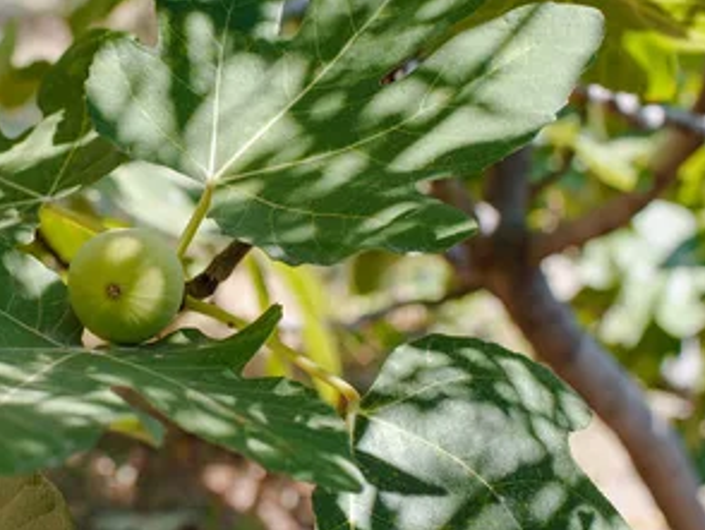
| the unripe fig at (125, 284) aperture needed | 3 centimeters |
